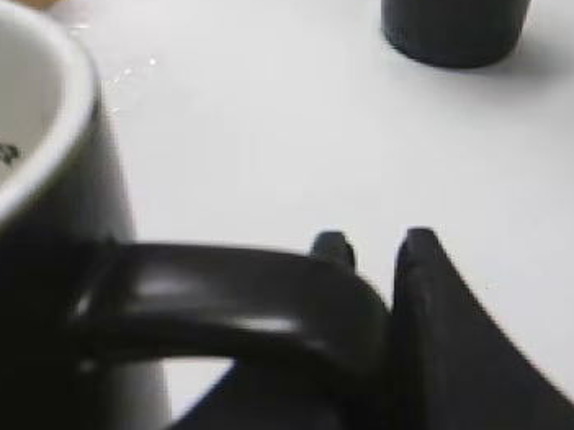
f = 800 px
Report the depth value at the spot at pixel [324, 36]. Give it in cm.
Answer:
31cm.
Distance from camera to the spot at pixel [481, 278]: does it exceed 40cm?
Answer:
No.
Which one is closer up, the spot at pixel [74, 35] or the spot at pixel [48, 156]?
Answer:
The spot at pixel [48, 156].
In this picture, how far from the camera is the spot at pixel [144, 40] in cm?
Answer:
30cm.
